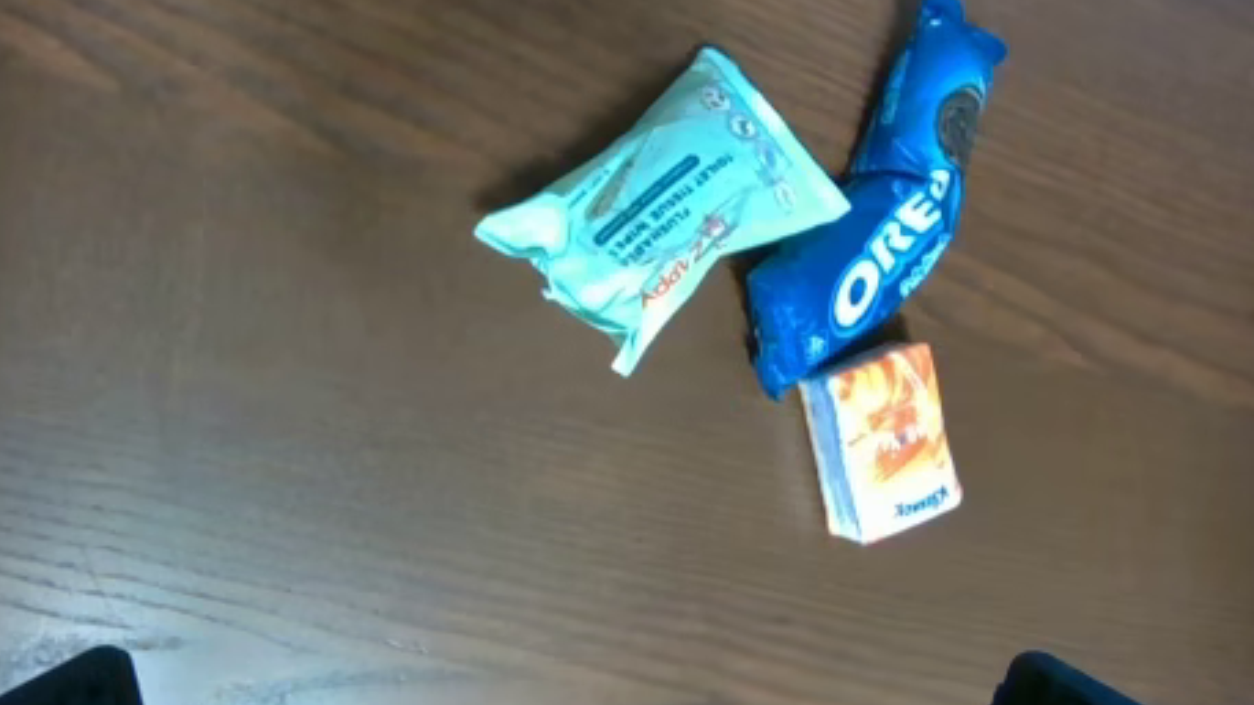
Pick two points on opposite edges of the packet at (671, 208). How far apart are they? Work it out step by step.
Actual size ≈ 11.4 cm
Endpoints: (552, 301), (784, 121)
Apparent size = √((784 − 552)² + (301 − 121)²) = 294 px
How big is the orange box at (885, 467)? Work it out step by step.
Actual size ≈ 7.3 cm
Endpoints: (862, 358), (899, 529)
Apparent size = √((899 − 862)² + (529 − 358)²) = 175 px
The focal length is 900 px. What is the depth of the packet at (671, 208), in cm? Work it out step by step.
Distance = focal length × actual size / apparent size = 900 × 11.4 / 294 = 34.9 cm
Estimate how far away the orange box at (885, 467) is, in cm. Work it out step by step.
Distance = focal length × actual size / apparent size = 900 × 7.3 / 175 = 37.5 cm
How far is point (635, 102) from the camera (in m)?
0.356
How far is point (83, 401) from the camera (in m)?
0.301
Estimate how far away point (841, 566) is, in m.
0.394
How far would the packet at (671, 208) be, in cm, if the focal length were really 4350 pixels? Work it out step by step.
Distance = focal length × actual size / apparent size = 4350 × 11.4 / 294 = 168.7 cm
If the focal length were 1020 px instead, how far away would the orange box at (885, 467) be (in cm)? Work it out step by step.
Distance = focal length × actual size / apparent size = 1020 × 7.3 / 175 = 42.5 cm
